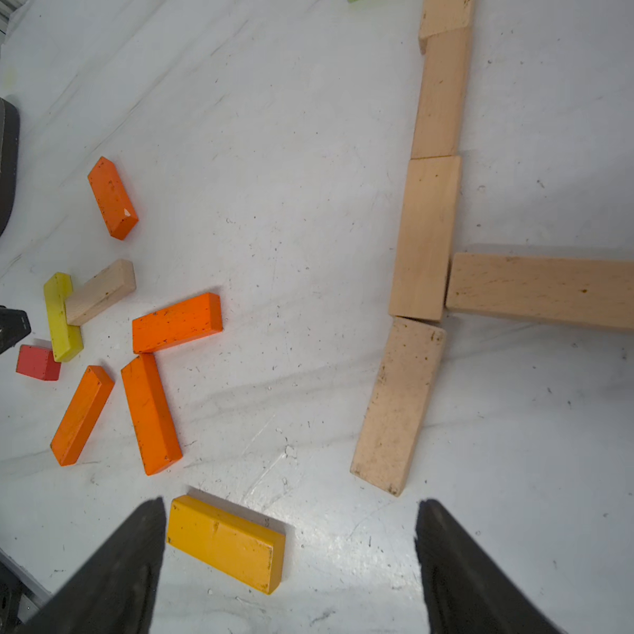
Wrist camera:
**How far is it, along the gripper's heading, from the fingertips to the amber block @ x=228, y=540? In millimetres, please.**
86 millimetres

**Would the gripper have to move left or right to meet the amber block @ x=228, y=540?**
left

